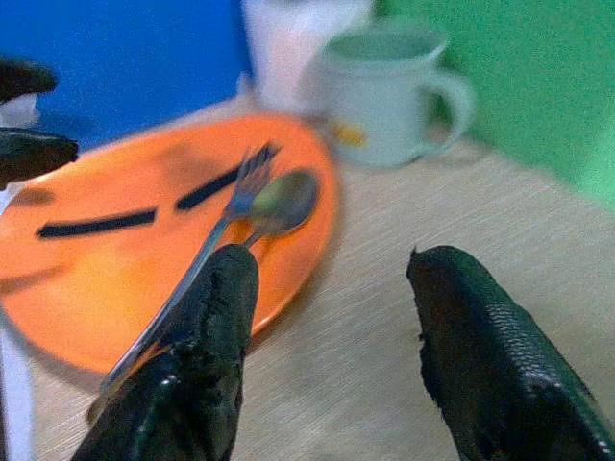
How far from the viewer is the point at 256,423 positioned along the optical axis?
172mm

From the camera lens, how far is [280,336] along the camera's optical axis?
0.659ft

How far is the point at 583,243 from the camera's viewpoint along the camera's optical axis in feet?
0.734

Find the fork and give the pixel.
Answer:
(208, 245)

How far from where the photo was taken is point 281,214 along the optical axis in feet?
0.779

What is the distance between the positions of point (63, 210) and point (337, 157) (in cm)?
20.7

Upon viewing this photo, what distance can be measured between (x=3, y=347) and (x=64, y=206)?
110 mm

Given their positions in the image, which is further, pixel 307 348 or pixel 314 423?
pixel 307 348

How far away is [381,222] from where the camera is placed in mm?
252

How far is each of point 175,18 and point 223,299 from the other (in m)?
0.340

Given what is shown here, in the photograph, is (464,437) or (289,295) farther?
(289,295)

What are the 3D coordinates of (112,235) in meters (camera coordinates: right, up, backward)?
(-0.133, -0.007, -0.263)

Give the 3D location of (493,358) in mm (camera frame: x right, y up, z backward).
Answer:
(31, -22, -64)

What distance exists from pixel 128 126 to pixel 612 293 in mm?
392

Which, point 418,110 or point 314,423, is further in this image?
point 418,110

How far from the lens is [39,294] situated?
228 mm

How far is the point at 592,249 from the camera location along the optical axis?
22.0 centimetres

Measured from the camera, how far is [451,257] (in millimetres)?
86
